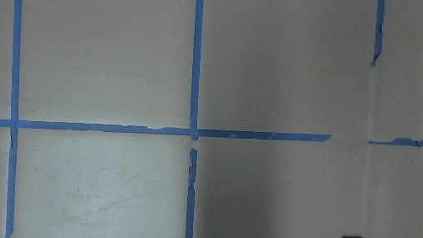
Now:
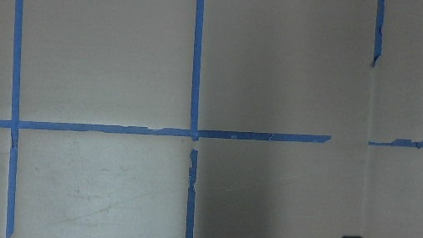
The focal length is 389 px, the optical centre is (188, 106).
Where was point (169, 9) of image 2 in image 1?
[169, 8]
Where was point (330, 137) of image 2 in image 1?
[330, 136]
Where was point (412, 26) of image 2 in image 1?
[413, 25]
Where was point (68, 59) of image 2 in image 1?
[67, 58]
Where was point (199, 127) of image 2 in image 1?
[199, 126]
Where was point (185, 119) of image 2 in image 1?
[185, 119]
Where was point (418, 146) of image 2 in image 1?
[418, 145]
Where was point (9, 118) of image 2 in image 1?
[8, 117]
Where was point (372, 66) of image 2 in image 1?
[372, 65]
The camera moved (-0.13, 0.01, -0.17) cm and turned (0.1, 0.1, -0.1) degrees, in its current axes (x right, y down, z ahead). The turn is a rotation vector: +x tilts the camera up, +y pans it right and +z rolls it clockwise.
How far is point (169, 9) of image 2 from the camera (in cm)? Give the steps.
Same point in image 1: (169, 8)
Lens distortion: small
With the camera's turn undone = (169, 8) rotated by (-0.1, -0.1, 0.1) degrees = (168, 9)
Disparity in x = 168 − 169 = -1 px, too small to triangulate
Depth ≈ 52.2 cm
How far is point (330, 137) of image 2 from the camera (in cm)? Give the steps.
Same point in image 1: (330, 136)
Lens distortion: small
With the camera's turn undone = (330, 136) rotated by (-0.1, -0.1, 0.1) degrees = (329, 137)
Disparity in x = 329 − 330 = -1 px, too small to triangulate
Depth ≈ 53.0 cm
